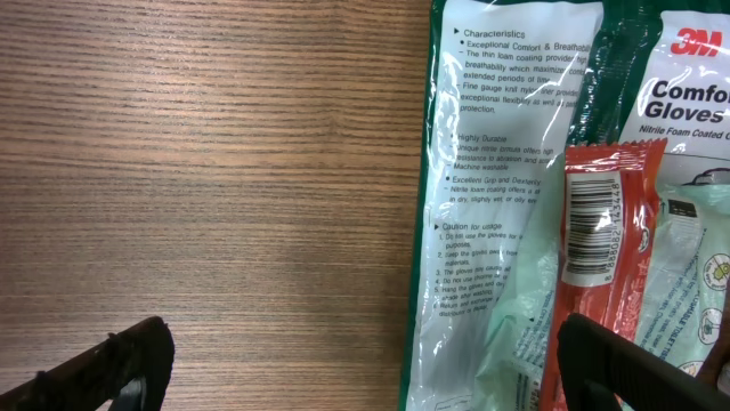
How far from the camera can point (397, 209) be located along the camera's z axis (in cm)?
15.0

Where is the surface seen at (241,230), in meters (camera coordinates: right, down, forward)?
(-0.051, 0.009, 0.150)

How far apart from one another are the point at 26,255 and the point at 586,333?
0.199 metres

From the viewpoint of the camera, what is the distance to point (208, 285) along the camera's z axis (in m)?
0.156

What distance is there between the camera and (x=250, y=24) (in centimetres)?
13.1

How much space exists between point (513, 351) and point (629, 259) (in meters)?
0.056

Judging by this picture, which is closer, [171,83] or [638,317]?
[638,317]

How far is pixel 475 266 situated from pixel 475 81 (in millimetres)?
68

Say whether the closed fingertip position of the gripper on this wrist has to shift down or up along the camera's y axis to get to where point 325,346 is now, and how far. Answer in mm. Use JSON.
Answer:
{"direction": "down", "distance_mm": 29}

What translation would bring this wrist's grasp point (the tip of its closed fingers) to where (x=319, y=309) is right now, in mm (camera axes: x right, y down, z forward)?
(-19, 11, 65)

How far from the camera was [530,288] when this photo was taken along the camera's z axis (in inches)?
5.07

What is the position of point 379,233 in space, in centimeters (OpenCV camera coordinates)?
(0.5, 1.1, 15.3)

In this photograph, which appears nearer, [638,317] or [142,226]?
[638,317]

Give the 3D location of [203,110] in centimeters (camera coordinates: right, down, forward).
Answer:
(-6.1, -3.6, 13.8)

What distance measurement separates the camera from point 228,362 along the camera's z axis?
166 millimetres

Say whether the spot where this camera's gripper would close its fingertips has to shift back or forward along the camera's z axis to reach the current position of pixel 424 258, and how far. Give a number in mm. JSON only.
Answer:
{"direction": "forward", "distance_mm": 45}

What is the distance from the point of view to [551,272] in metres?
0.123

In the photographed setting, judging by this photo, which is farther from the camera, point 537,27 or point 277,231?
point 277,231

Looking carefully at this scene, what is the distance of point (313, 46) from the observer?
0.438 feet

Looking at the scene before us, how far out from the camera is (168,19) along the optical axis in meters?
0.130

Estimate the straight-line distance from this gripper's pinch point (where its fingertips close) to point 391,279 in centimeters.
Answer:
6.4

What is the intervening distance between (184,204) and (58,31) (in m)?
0.073

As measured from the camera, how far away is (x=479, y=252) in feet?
0.466

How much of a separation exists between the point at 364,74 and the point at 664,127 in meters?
0.109

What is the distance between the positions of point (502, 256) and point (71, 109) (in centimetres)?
17.2
